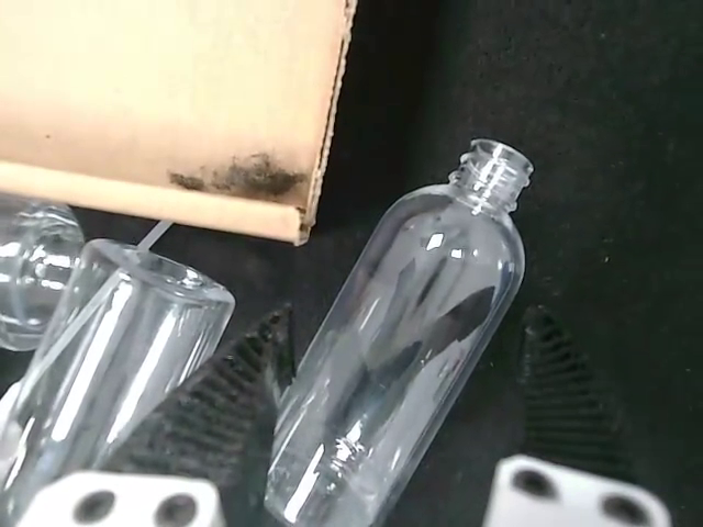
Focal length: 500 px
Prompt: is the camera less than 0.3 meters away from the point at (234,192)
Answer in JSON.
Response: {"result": true}

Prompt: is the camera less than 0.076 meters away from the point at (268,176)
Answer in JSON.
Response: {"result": false}

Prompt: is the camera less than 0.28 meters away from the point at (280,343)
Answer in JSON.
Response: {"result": true}

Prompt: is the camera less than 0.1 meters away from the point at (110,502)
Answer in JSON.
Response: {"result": true}

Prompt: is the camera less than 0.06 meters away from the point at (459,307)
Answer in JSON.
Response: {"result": false}

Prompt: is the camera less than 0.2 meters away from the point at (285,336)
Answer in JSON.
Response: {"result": true}

